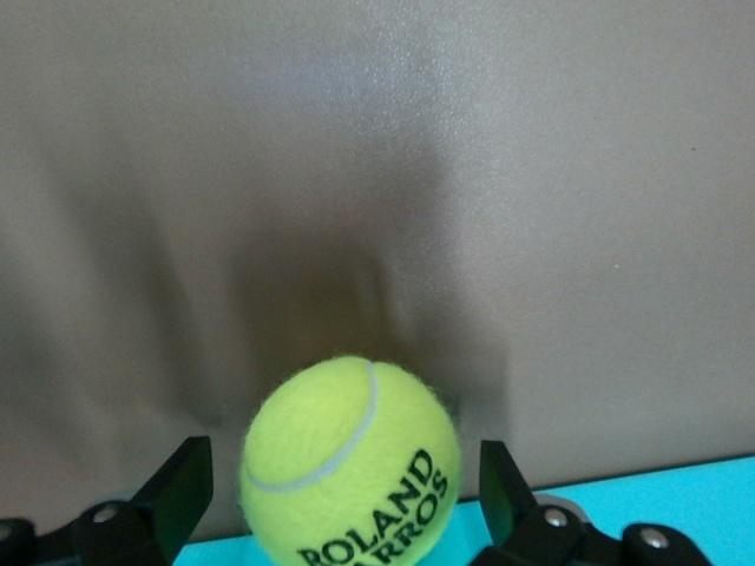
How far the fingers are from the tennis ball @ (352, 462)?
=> roughly 48 mm
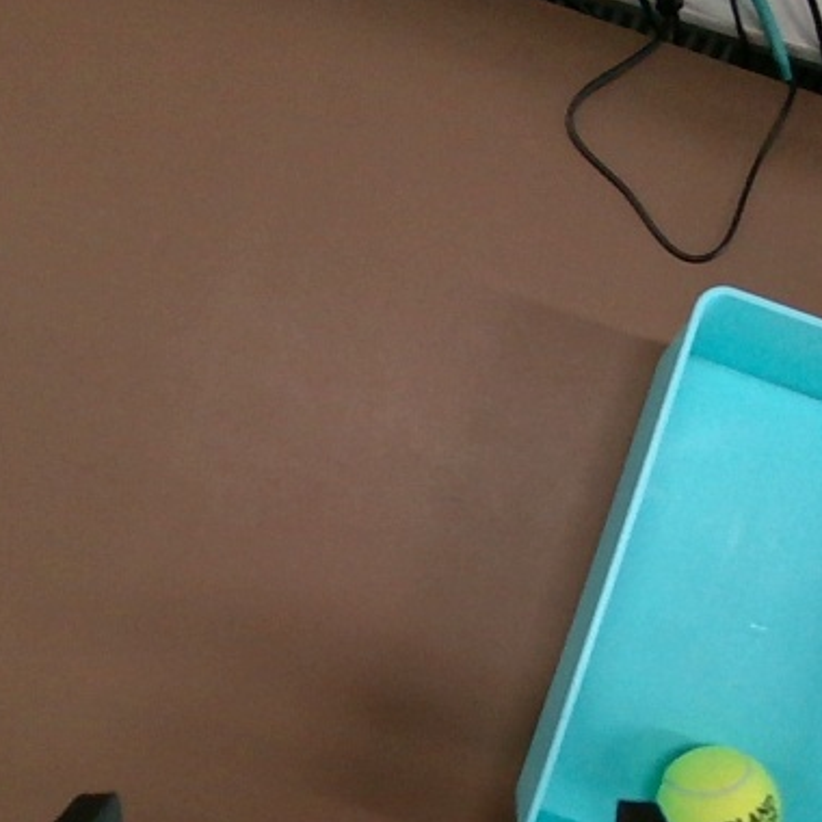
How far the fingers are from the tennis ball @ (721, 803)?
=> roughly 363 mm
